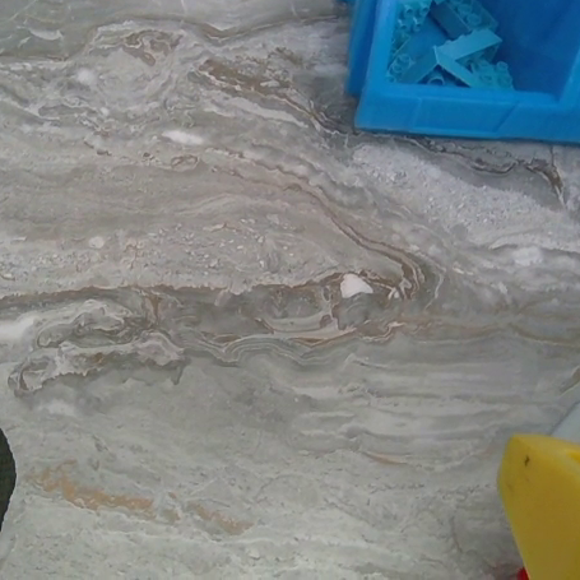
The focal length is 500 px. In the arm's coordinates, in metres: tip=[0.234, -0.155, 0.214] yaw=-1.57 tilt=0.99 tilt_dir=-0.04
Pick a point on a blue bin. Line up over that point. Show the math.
Blue bin: at (558, 15)
Going straight down, the gripper lands at: (226, 536)
Gap right in the image ~ 0.233 m
Gap up in the image ~ 0.333 m
Image right, in the arm's axes = (cos(yaw), sin(yaw)) = (cos(-1.57), sin(-1.57)) = (0.001, -1.000)
Image up, in the arm's axes = (-sin(yaw), cos(yaw)) = (1.000, 0.001)
Move = gap right * image right + gap up * image up = 0.233 * (0.001, -1.000) + 0.333 * (1.000, 0.001) = (0.333, -0.233) m
Goal = tip + move = (0.234, -0.155) + (0.333, -0.233) = (0.567, -0.388) m
Distance to move = sqrt(0.333**2 + (-0.233)**2) = 0.406 m
Already lined up (within 0.02 m)? 0.406 >= 0.02, so no
